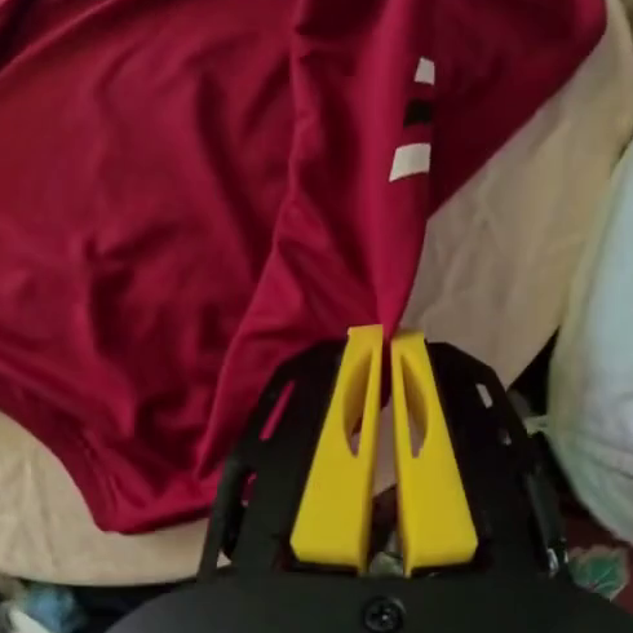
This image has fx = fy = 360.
Pixel 247,94 is at a depth of 200 millimetres.
In this image, the depth of pixel 332,592 is roughly 47 millimetres.
The depth of pixel 141,495 is 204 millimetres.
The distance between the lens and pixel 222,51 is 198 millimetres.
The estimated depth of pixel 160,425 from the camera is 215 millimetres.
The vector from pixel 247,94 to pixel 194,445 has a length of 216 millimetres.
